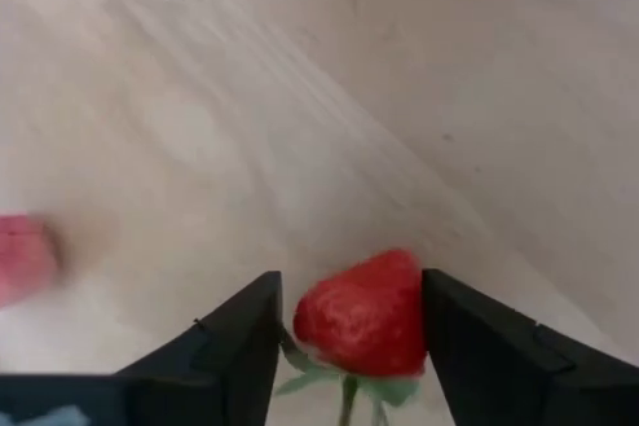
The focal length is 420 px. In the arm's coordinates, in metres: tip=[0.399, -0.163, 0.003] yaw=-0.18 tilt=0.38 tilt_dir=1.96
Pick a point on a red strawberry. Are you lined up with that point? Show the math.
Red strawberry: pixel (361, 320)
Where the gripper would land: (350, 287)
Gap right in the image: about 0.004 m
Gap up in the image: about -0.005 m
Image right, in the arm's axes = (cos(yaw), sin(yaw)) = (cos(-0.18), sin(-0.18)) = (0.984, -0.179)
Image up, in the arm's axes = (-sin(yaw), cos(yaw)) = (0.179, 0.984)
Move = gap right * image right + gap up * image up = 0.004 * (0.984, -0.179) + (-0.005) * (0.179, 0.984) = (0.003, -0.006) m
New position = tip + move = (0.399, -0.163) + (0.003, -0.006) = (0.402, -0.169) m
Length of the move = sqrt(0.003^2 + (-0.006)^2) = 0.007 m
Lined up (within 0.02 m)? 0.007 < 0.02, so yes
